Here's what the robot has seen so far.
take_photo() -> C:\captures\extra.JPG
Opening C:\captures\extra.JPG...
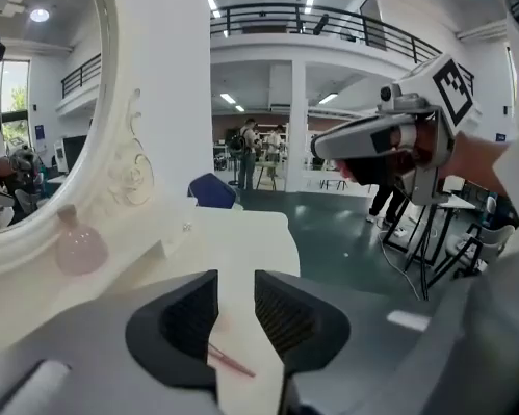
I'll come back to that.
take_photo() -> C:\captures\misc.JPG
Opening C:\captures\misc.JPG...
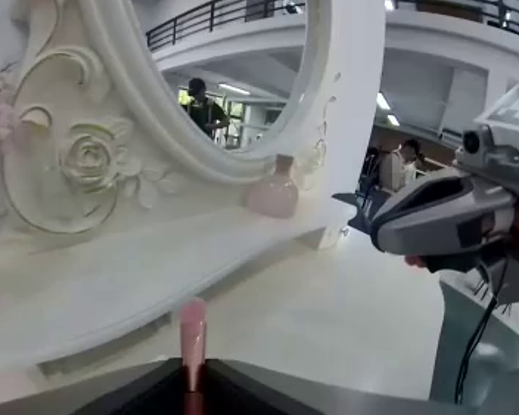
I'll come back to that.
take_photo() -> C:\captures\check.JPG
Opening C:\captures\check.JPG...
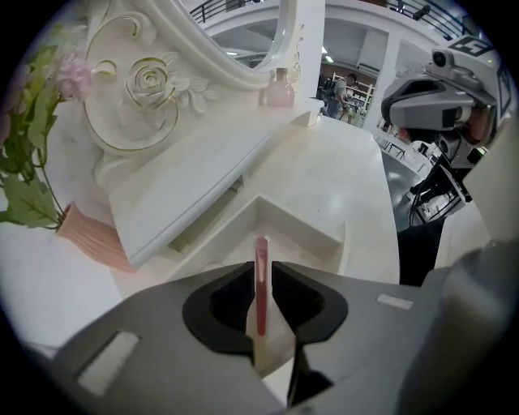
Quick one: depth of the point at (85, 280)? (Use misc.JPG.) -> The point at (85, 280) lies at roughly 0.15 metres from the camera.
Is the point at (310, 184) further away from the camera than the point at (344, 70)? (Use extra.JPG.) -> Yes.
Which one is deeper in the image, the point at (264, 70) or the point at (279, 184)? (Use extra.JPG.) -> When the point at (279, 184) and the point at (264, 70) are compared by camera distance, the farther is the point at (279, 184).
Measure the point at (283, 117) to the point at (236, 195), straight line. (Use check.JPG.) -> The segment joining the point at (283, 117) and the point at (236, 195) has a length of 0.19 metres.
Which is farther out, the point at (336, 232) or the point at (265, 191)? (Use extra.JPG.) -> From the camera's viewpoint, the farther of the point at (336, 232) and the point at (265, 191) is the point at (265, 191).
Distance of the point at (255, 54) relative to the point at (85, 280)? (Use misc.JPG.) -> The point at (85, 280) and the point at (255, 54) sit about 5.03 metres from each other.
